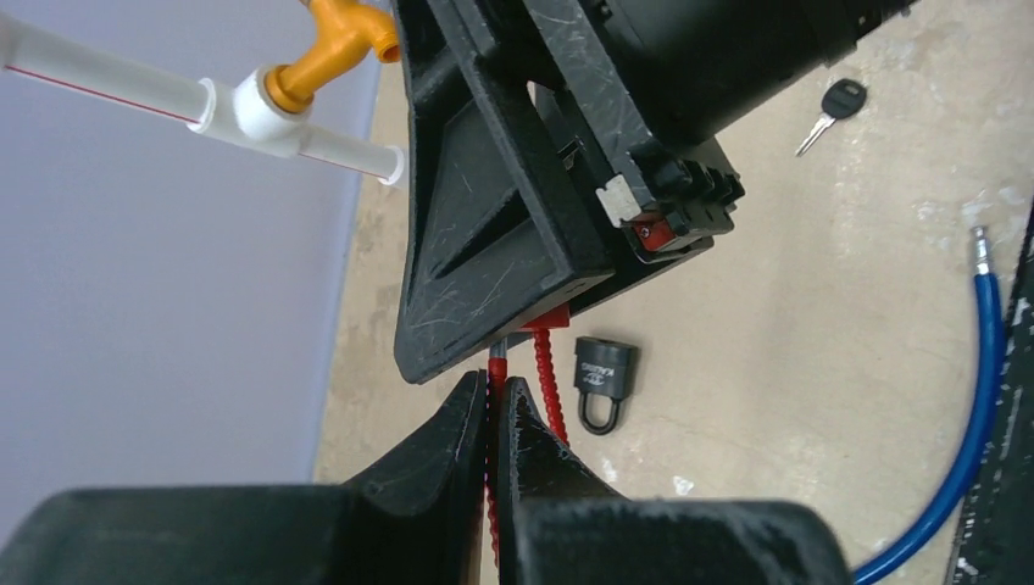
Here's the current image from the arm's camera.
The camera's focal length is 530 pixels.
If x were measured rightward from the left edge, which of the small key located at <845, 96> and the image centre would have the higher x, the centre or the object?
the object
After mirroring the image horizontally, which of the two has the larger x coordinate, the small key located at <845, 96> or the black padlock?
the black padlock
